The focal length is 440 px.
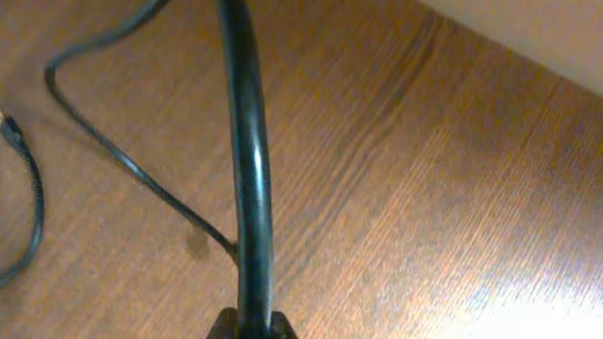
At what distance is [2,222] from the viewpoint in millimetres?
293

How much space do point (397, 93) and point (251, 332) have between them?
0.925 ft

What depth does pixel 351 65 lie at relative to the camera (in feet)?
1.12

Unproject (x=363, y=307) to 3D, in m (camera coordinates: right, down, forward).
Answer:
(0.039, 0.089, 0.289)

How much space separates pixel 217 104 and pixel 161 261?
121 mm

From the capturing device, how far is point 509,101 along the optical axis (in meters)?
0.34

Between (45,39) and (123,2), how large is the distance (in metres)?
0.07

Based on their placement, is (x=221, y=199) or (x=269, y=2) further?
(x=269, y=2)

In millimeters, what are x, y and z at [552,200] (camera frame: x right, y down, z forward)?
(170, 21, 316)

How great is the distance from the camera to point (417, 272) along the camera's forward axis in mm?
297

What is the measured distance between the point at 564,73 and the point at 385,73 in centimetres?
13.1

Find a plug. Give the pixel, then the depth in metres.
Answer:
(6,127), 0.307 metres

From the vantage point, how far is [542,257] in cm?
30.5

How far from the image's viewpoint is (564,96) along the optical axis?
340 mm

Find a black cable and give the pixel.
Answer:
(250, 160)

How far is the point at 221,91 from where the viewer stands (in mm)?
330

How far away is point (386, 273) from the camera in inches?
11.65

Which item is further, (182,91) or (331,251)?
(182,91)
